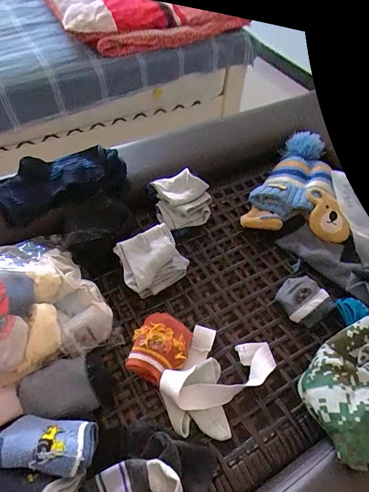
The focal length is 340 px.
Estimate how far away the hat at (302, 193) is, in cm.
70.4
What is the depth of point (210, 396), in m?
0.44
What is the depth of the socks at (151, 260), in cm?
56.4
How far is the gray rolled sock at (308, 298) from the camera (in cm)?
55.6
